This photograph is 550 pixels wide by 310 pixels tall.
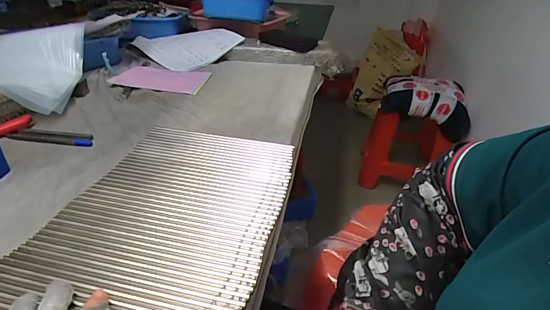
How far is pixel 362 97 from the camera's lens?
6.865ft

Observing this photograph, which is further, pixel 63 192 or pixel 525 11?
pixel 525 11

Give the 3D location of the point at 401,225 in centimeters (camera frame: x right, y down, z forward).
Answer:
(11.9, 6.6, 31.6)

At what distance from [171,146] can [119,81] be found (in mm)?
292

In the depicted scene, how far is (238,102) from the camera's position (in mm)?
637

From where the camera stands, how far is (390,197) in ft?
5.04

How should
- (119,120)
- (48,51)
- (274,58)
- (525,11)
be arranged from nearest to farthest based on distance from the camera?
(119,120), (48,51), (274,58), (525,11)

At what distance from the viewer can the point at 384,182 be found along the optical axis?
153.6 centimetres

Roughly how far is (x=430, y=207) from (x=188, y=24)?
0.93 meters

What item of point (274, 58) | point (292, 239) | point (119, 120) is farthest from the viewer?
point (292, 239)

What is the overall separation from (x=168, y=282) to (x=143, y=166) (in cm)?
19.8

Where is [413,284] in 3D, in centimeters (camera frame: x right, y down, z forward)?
(12.1, 11.3, 29.3)

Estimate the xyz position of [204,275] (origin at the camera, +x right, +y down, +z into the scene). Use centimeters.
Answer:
(-6.3, 10.9, 30.2)

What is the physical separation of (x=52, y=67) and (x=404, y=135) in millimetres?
1252

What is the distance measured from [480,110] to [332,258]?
111.7 centimetres

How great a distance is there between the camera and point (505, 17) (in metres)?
1.36

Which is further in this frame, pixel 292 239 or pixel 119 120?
pixel 292 239

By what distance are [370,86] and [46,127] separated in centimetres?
184.0

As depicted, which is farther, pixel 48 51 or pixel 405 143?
pixel 405 143

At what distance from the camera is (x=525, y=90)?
4.466 feet

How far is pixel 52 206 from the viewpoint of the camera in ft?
1.22

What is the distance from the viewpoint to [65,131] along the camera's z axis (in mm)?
515

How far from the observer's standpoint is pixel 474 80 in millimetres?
1428
